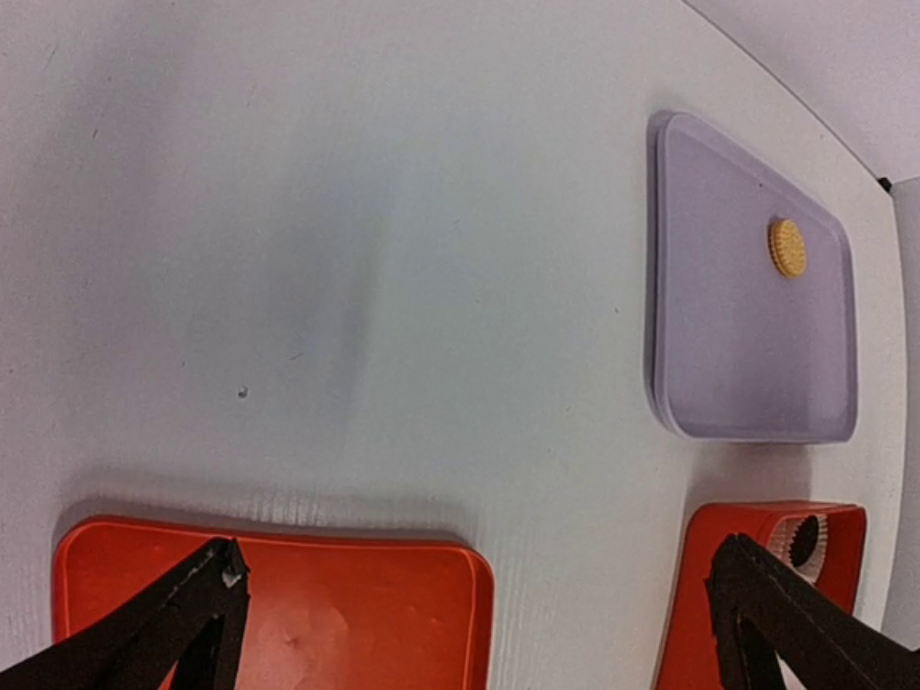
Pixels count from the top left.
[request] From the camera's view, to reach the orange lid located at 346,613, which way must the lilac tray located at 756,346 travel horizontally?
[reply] left
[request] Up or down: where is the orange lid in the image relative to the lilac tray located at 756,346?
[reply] down
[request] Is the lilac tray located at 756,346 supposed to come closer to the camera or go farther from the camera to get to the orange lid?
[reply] closer
